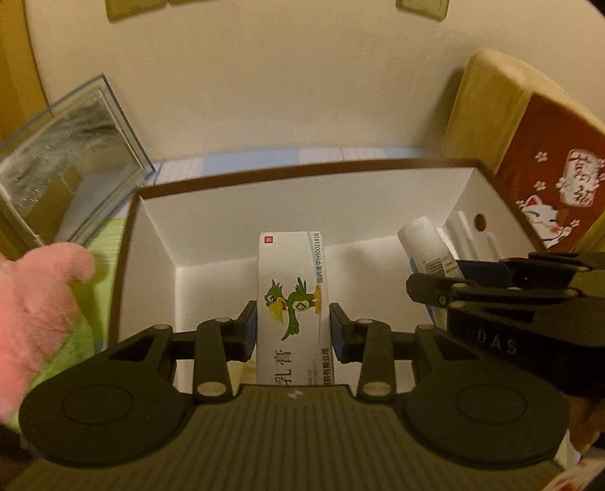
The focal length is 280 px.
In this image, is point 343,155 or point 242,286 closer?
point 242,286

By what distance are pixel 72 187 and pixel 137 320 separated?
224mm

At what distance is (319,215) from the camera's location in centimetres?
26.5

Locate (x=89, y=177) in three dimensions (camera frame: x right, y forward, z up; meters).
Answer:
(-0.260, 0.281, 0.079)

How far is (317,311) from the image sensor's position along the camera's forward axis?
136 mm

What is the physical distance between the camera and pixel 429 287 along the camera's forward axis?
0.487ft

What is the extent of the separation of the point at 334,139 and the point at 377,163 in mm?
222

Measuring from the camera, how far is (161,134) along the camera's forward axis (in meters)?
0.365

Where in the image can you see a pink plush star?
[34,302]

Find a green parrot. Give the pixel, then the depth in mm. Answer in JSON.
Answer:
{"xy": [291, 298], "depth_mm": 140}

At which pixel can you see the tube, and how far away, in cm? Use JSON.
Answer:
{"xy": [425, 241], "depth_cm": 17.3}

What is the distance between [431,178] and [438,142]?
270mm

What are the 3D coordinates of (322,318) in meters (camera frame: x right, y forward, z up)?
(0.014, 0.134, -0.039)

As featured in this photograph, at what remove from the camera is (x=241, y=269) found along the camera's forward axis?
28.9 centimetres

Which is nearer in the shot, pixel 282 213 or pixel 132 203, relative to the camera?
pixel 132 203

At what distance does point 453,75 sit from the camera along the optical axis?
1.137 feet

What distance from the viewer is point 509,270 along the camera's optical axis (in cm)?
13.9

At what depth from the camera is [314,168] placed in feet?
0.731

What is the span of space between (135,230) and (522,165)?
0.377 metres
